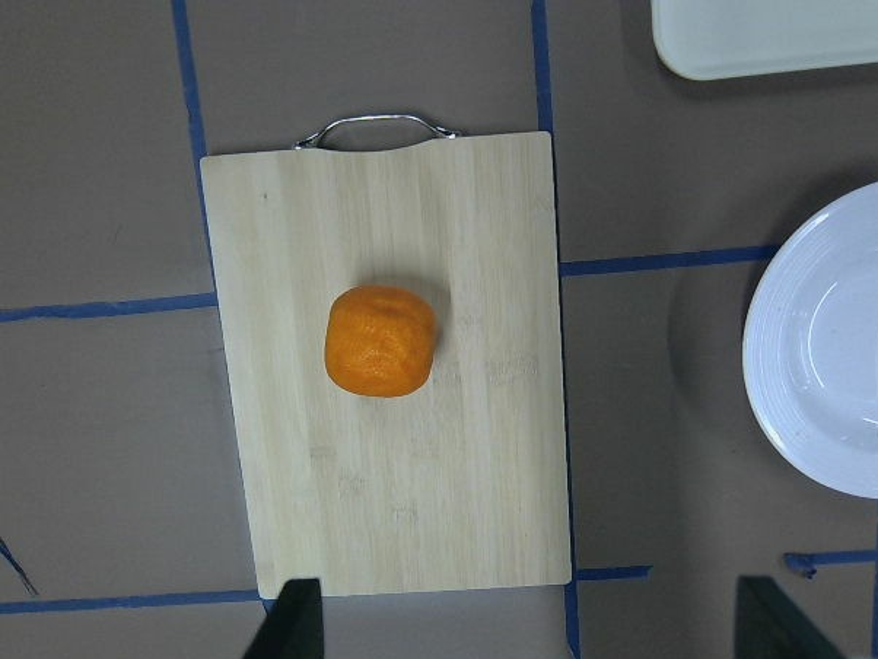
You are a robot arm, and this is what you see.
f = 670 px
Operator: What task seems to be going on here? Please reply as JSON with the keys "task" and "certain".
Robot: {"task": "possibly reaching to pick up the item on the board", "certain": false}
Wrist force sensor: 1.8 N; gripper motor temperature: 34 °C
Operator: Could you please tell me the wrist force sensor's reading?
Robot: 1.8 N
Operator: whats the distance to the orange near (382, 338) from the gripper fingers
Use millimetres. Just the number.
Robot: 275
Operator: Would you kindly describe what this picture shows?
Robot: A rounded orange object sits on a light wooden board with a metal handle, on a grey-brown surface marked with blue tape, with a white plate and a white tray partly in view on the right and dark gripper fingers at the bottom edge.
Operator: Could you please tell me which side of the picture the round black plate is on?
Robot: The right, but the plate is white.
